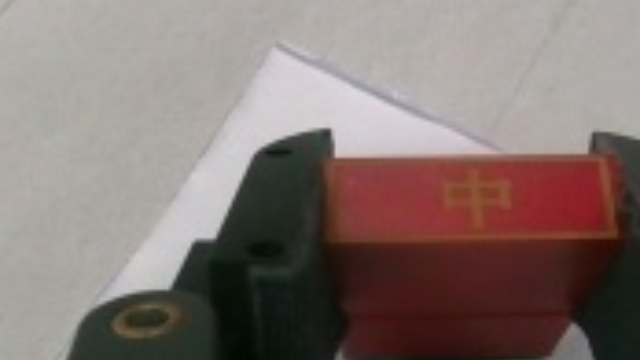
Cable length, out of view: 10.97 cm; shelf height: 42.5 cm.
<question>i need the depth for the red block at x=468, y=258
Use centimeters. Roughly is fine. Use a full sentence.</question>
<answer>The camera is separated from the red block at x=468, y=258 by 10 cm.</answer>
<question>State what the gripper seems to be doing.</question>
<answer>Gripping or holding a red box.</answer>
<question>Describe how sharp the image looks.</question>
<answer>Somewhat blurry and low resolution.</answer>
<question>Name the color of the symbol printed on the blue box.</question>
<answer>The box is red; its symbol is gold.</answer>
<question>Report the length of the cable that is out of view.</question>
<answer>10.97 cm</answer>
